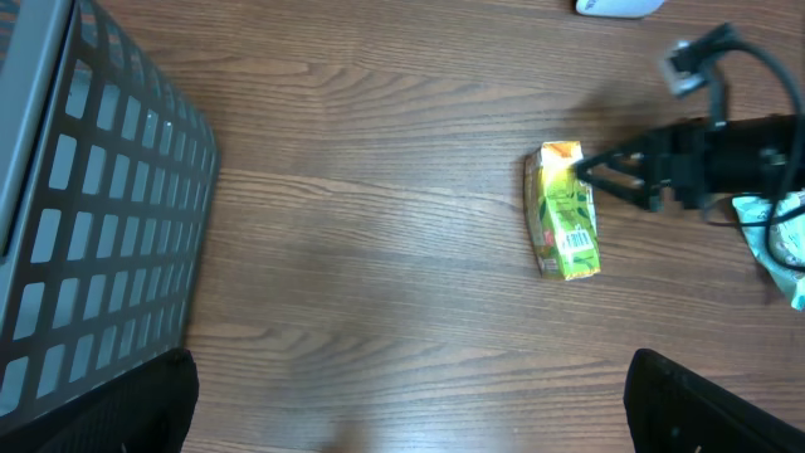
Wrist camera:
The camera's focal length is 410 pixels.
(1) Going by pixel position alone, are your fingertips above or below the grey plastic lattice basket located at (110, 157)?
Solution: below
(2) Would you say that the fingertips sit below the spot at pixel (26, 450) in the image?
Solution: no
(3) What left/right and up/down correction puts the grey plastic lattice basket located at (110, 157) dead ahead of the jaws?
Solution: left 167 mm, then up 7 mm
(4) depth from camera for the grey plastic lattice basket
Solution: 230 mm
